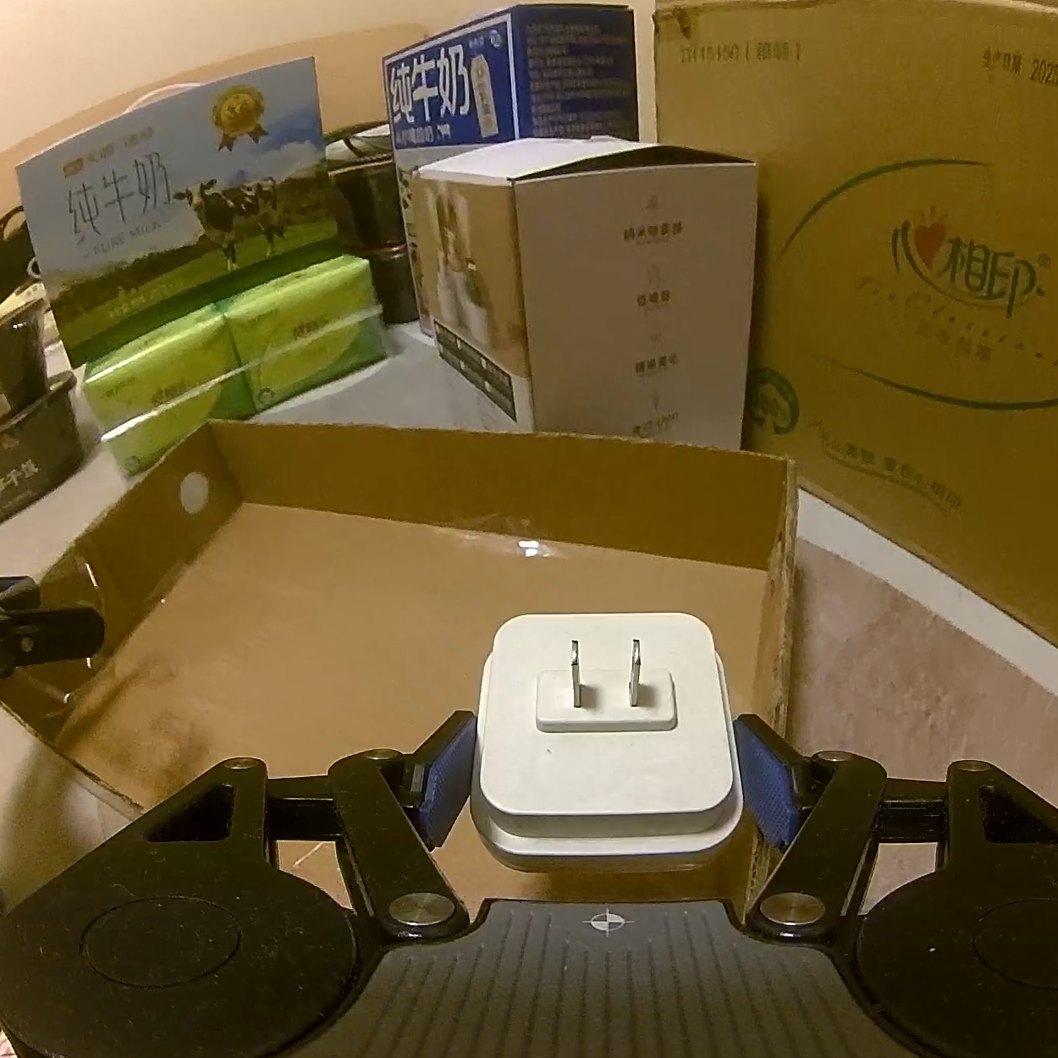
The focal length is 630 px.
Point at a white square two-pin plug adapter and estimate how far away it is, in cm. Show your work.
Pixel: (605, 739)
Opposite edges: (477, 744), (734, 740)
Span in the image = sqrt((734 - 477)^2 + (744 - 740)^2) = 257 px
Physical span: about 5.1 cm
Distance = focal length * physical span / span in the image = 630 * 5.1 / 257 = 12.5 cm
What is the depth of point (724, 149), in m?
0.27
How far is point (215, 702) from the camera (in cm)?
25.0
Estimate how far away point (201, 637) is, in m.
0.28
